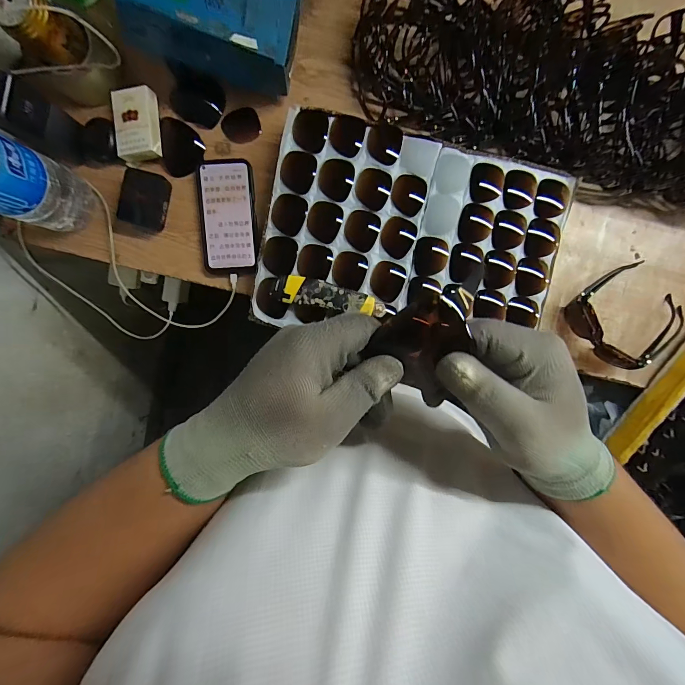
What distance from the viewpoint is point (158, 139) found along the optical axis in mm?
501

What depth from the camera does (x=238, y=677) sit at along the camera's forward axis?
0.471ft

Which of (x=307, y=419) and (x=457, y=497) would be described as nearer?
(x=307, y=419)

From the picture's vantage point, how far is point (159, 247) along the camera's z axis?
53.5cm

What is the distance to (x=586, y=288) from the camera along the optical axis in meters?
0.55

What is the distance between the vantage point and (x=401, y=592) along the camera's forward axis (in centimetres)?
18.3

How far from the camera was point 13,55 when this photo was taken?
1.548 feet

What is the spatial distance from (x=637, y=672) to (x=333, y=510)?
0.531 feet

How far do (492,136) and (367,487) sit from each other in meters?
0.52

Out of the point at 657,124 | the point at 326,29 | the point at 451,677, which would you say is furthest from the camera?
the point at 326,29

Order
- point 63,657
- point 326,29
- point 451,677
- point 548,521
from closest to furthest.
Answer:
point 451,677, point 63,657, point 548,521, point 326,29

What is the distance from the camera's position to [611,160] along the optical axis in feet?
1.62

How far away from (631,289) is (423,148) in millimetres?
411

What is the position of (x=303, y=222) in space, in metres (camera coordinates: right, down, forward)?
(-0.054, -0.168, 0.488)

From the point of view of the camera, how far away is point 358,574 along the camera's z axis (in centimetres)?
18.7

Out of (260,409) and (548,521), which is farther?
(548,521)

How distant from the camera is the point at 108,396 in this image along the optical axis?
0.94 m

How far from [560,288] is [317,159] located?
432 mm

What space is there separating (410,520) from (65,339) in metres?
0.81

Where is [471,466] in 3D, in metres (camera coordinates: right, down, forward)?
(0.106, 0.102, 0.285)

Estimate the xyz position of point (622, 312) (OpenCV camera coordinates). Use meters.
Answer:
(0.460, -0.049, 0.573)

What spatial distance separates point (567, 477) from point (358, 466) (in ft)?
0.45
